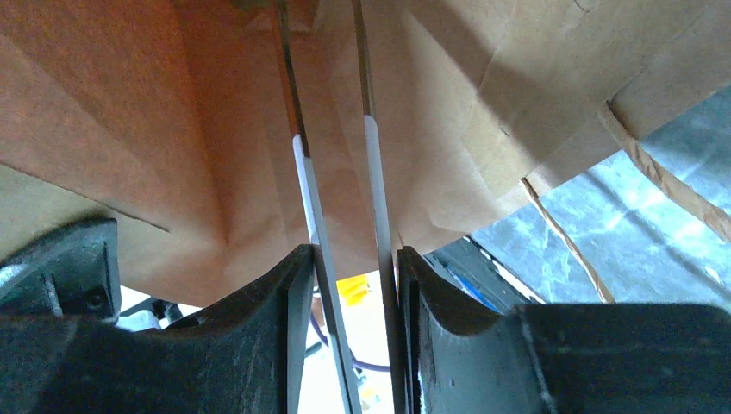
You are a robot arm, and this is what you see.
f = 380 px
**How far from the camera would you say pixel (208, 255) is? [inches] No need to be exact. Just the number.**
9

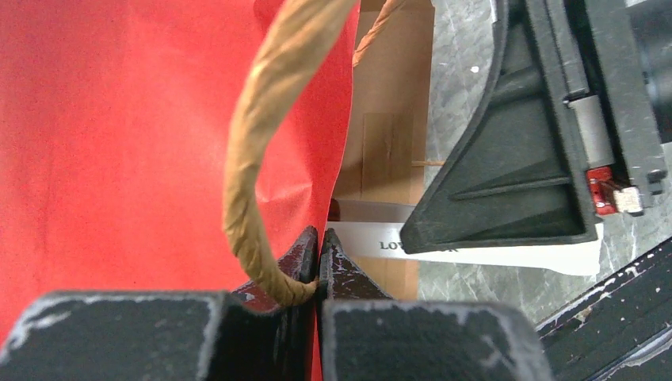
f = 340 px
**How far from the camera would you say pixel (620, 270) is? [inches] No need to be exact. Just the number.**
12

